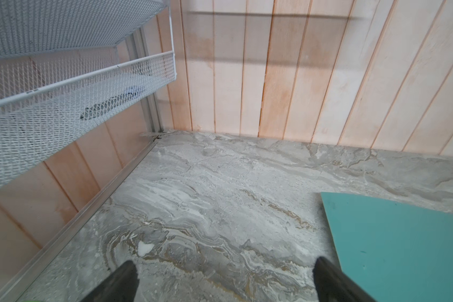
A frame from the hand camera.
Query: Along the approach axis only, how far from the fingertips to the teal cover at (412, 252)? Roughly is fine.
Result: 9 cm.
Query: Tell me which way, left or right, the TCP should go for the teal cover at (412, 252).
Result: Right.
